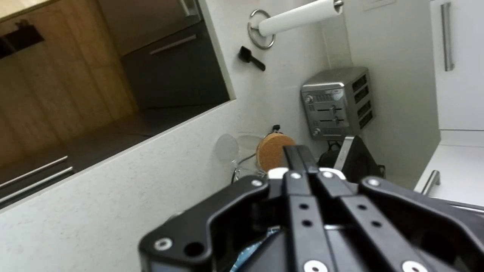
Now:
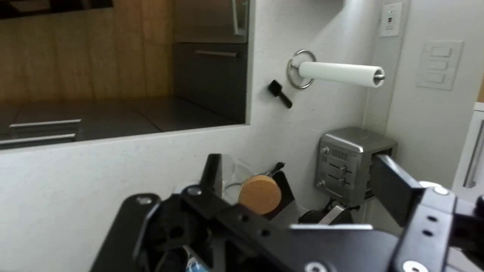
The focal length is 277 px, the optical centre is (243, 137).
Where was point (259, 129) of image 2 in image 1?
[246, 99]
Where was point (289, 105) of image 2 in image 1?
[262, 68]
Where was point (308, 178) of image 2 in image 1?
[303, 131]
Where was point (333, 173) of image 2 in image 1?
[324, 117]
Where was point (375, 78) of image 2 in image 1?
[335, 6]
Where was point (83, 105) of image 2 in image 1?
[54, 151]
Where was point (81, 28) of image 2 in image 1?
[17, 75]
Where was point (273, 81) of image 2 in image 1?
[241, 47]
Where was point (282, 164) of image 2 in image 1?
[277, 126]
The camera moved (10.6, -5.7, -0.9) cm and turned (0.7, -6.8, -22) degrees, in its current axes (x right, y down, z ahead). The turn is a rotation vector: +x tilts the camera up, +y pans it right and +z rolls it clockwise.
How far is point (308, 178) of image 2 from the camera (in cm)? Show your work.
Same point in image 1: (303, 131)
Lens distortion: small
With the camera's turn undone = (303, 131) rotated by (-0.7, 6.8, 22) degrees = (335, 164)
Parallax in x = 335 - 308 = 27 px
Pixels from centre = 335 - 243 = 92 px
Depth = (focal length · move right - pixels from centre · move ahead) / parallax = (277 · 10.6 - 92 · (-0.9)) / 27 = (2936.2 - (-82.8)) / 27 = 3019 / 27 = 111.8 cm
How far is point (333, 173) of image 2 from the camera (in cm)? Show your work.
Same point in image 1: (324, 117)
Lens distortion: small
With the camera's turn undone = (324, 117) rotated by (-0.7, 6.8, 22) degrees = (361, 159)
Parallax in x = 361 - 333 = 28 px
Pixels from centre = 361 - 243 = 118 px
Depth = (focal length · move right - pixels from centre · move ahead) / parallax = (277 · 10.6 - 118 · (-0.9)) / 28 = (2936.2 - (-106.2)) / 28 = 3042.4 / 28 = 108.7 cm
